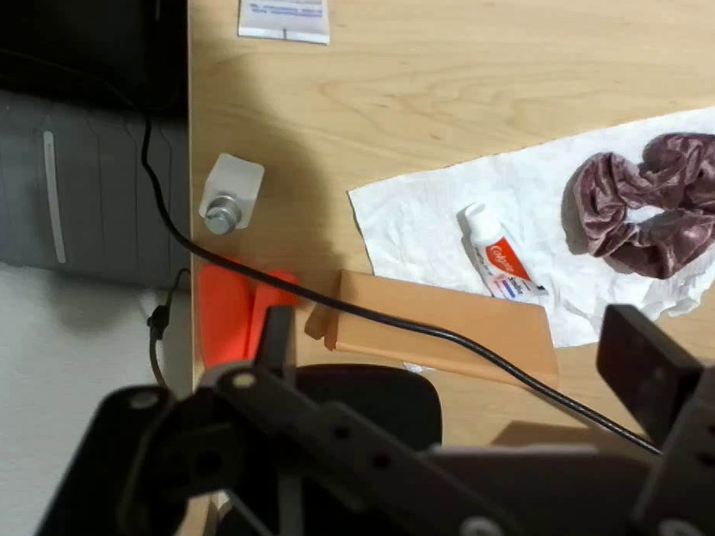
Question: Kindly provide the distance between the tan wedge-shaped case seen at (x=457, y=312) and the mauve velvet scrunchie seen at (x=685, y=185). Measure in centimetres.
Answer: 17.0

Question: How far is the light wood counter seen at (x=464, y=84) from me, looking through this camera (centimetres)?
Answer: 35.4

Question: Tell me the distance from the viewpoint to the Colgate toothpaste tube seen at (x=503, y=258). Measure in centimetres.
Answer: 40.2

